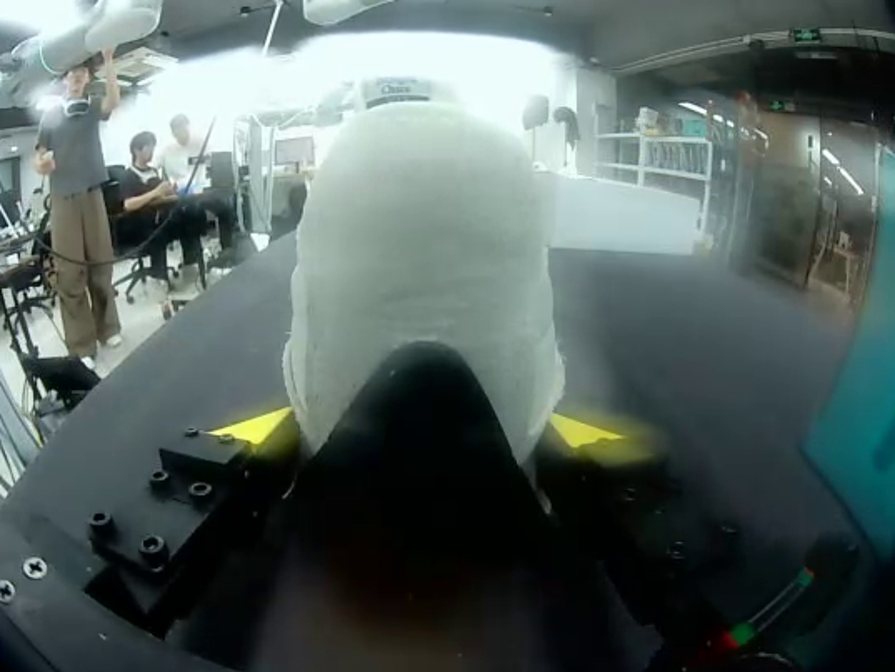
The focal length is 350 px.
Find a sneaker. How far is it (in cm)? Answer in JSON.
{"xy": [422, 254], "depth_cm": 7.3}
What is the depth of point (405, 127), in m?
0.07
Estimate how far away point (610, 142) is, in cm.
428.3
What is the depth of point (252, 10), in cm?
317.8
